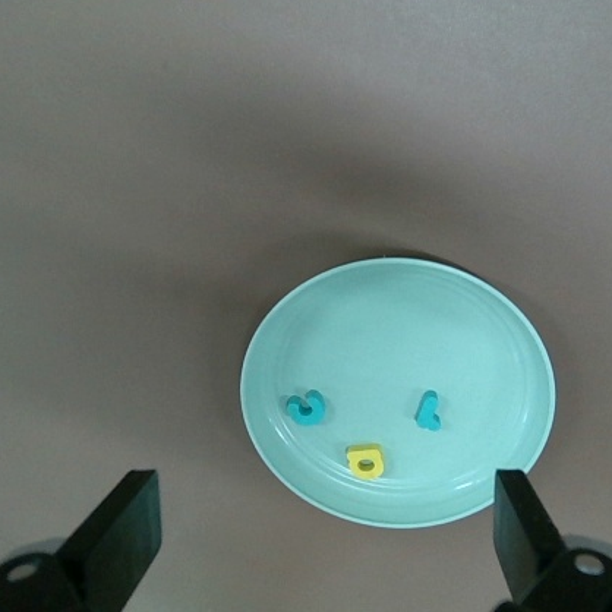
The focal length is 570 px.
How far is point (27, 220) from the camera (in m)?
0.358
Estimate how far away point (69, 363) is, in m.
0.394
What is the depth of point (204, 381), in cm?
39.2
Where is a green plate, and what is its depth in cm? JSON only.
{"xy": [478, 334], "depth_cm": 36.1}
